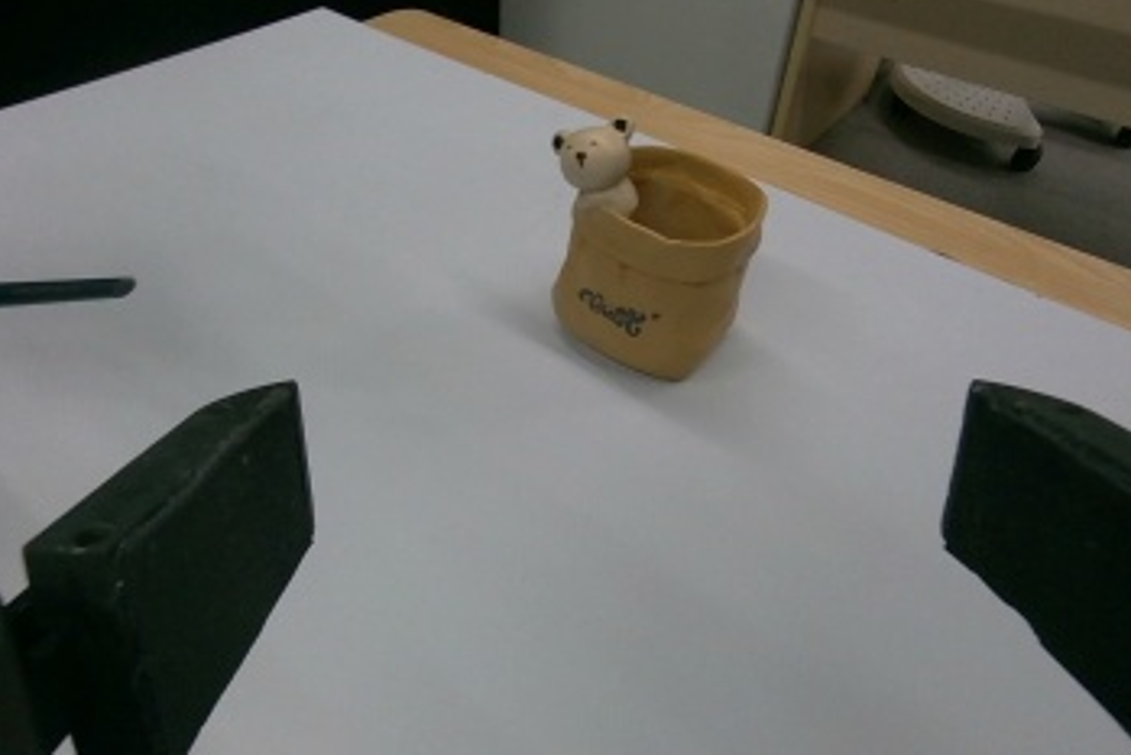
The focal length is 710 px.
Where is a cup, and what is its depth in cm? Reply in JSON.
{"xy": [662, 270], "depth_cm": 27.3}
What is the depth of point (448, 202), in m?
0.42
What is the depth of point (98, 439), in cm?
28.6
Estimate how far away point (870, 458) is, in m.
0.29
